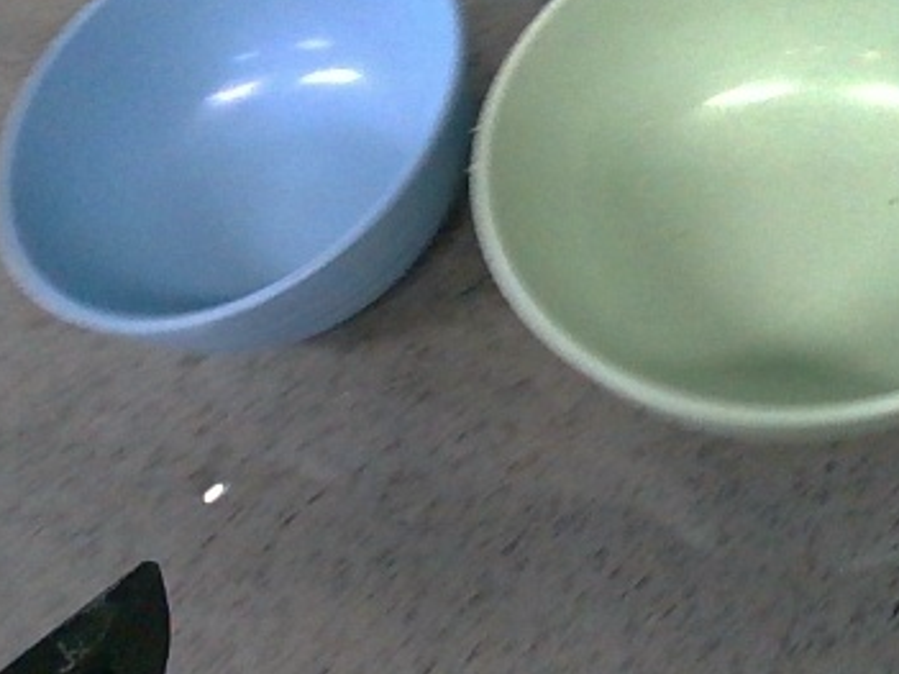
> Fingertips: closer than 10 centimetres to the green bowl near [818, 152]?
no
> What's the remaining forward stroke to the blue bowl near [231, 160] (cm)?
22.9 centimetres
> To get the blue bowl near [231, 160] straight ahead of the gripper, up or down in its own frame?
down
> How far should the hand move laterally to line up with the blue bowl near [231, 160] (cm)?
8.6 centimetres to the left
